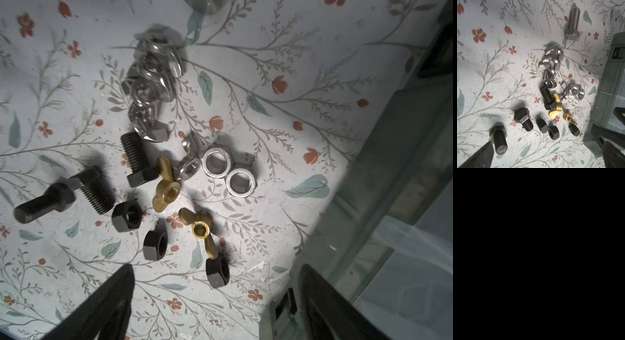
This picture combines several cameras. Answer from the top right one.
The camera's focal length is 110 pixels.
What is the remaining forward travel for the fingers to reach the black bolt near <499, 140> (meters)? 0.047 meters
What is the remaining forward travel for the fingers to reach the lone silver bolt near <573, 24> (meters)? 0.165 meters
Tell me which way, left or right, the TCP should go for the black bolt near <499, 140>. left
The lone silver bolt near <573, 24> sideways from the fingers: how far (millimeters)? right by 49 millimeters
